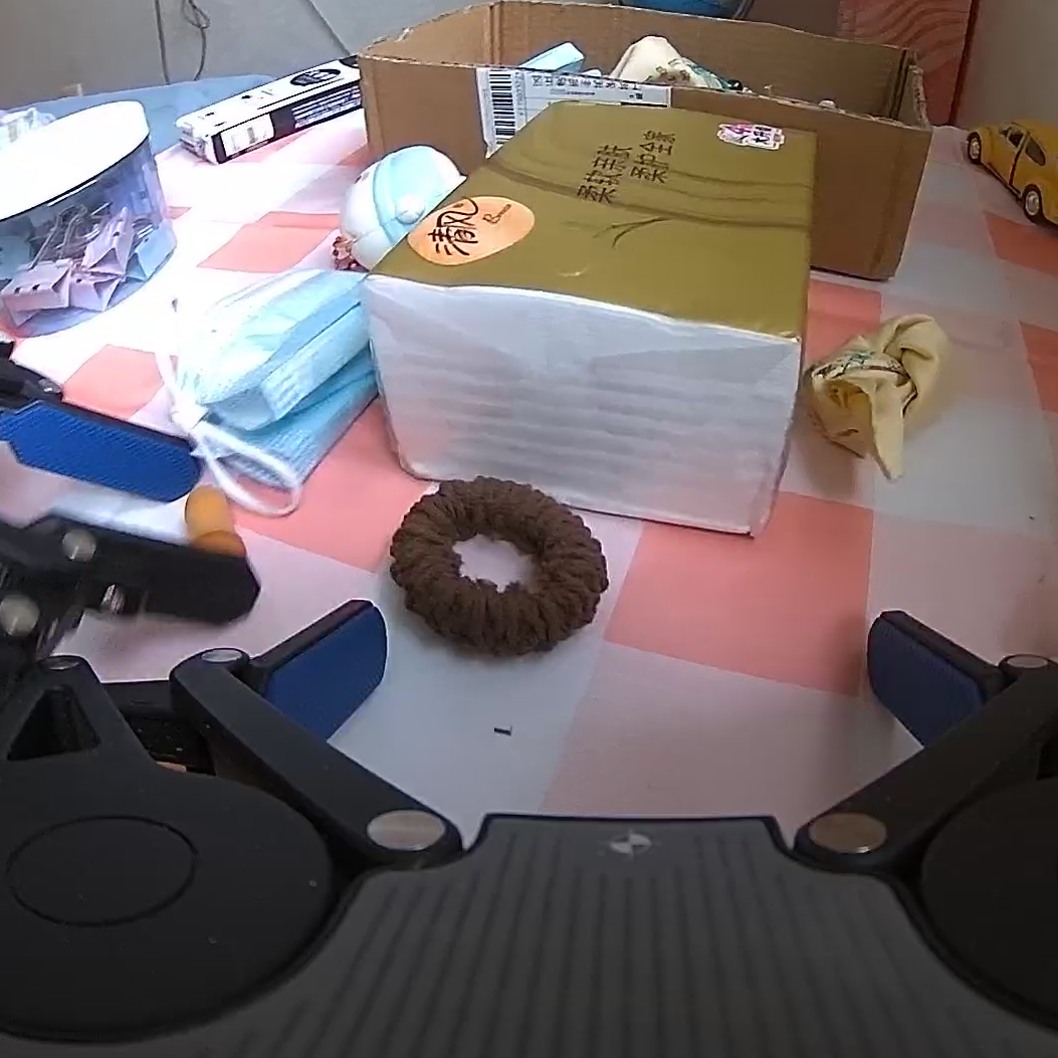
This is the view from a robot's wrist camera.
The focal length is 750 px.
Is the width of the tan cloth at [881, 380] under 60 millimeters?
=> Yes
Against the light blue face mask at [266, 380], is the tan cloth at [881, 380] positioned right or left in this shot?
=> right
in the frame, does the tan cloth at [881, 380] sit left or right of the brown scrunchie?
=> right
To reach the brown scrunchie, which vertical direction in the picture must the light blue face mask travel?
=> down
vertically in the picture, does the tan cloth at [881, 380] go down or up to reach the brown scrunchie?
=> down
